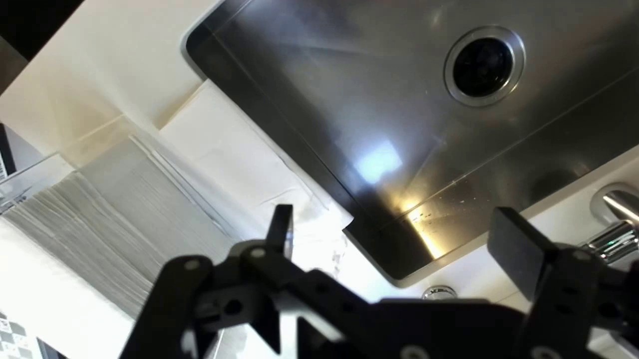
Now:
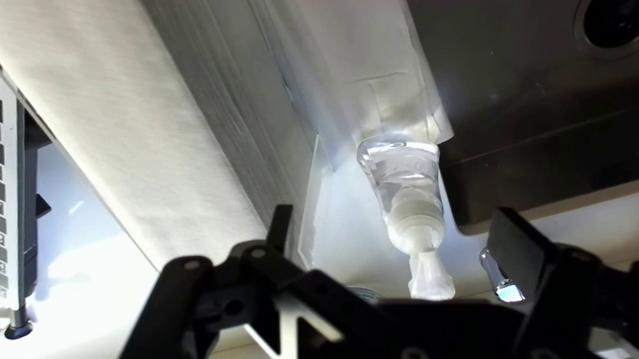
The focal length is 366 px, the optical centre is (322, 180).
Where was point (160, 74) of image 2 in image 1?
[83, 289]
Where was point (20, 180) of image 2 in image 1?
[42, 343]
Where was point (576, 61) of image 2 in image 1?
[461, 112]
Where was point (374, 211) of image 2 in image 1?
hidden
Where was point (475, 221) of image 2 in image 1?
[408, 272]
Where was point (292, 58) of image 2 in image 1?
[211, 200]
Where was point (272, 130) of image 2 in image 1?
hidden
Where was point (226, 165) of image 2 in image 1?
hidden
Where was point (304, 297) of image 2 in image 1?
on the gripper
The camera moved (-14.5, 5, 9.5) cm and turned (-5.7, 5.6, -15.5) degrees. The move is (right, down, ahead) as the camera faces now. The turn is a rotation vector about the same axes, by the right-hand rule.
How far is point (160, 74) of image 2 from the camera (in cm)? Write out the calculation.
Match in image 1: (83, 289)
Lens distortion: small
With the camera's turn undone = (83, 289) rotated by (5.7, -5.6, 15.5) degrees = (16, 181)
Parallax in x = 16 - 160 = -144 px
Pixels from centre = 16 - 322 = -306 px
Depth = (focal length * move right - pixels from centre * move ahead) / parallax = (366 * (-14.5) - (-306) * 9.5) / (-144) = (-5307 - (-2907)) / (-144) = -2400 / (-144) = 16.7 cm
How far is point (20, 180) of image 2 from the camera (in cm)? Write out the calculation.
Match in image 1: (42, 343)
Lens distortion: small
With the camera's turn undone = (42, 343) rotated by (5.7, -5.6, 15.5) degrees = (-41, 225)
Parallax in x = -41 - 20 = -61 px
Pixels from centre = -41 - 322 = -363 px
Depth = (focal length * move right - pixels from centre * move ahead) / parallax = (366 * (-14.5) - (-363) * 9.5) / (-61) = (-5307 - (-3448.5)) / (-61) = -1858.5 / (-61) = 30.5 cm
